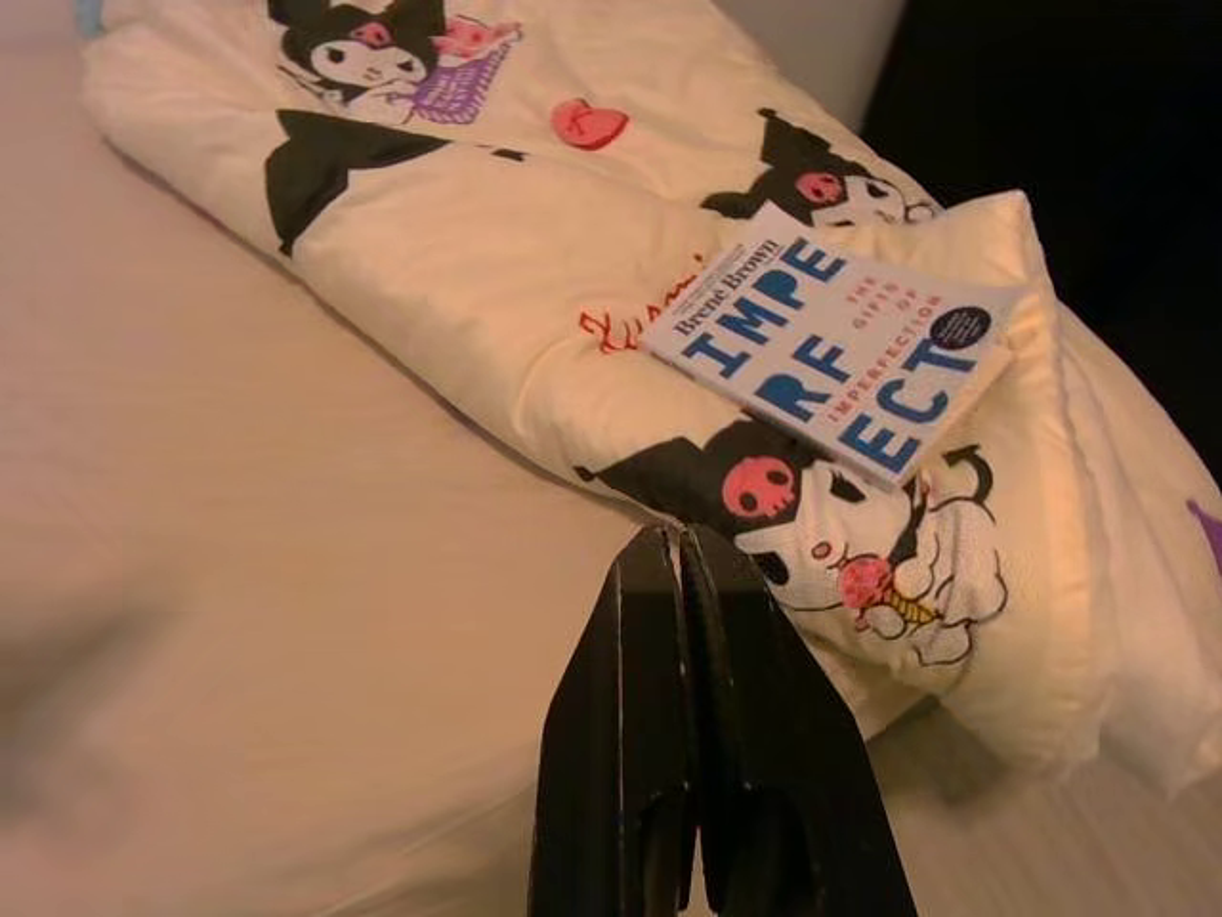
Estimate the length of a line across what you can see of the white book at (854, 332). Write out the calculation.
Physical span ≈ 18.8 cm
Edge pixels: (720, 254), (975, 402)
Span in the image = √((975 − 720)² + (402 − 254)²) = 295 px
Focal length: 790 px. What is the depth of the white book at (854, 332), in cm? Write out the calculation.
Distance from the camera = focal length × physical span ÷ span in the image = 790 × 18.8 ÷ 295 = 50.3 cm
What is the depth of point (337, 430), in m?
0.490
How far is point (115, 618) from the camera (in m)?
0.393
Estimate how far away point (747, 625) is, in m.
0.082
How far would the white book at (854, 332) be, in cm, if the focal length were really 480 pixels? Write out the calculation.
Distance from the camera = focal length × physical span ÷ span in the image = 480 × 18.8 ÷ 295 = 30.6 cm
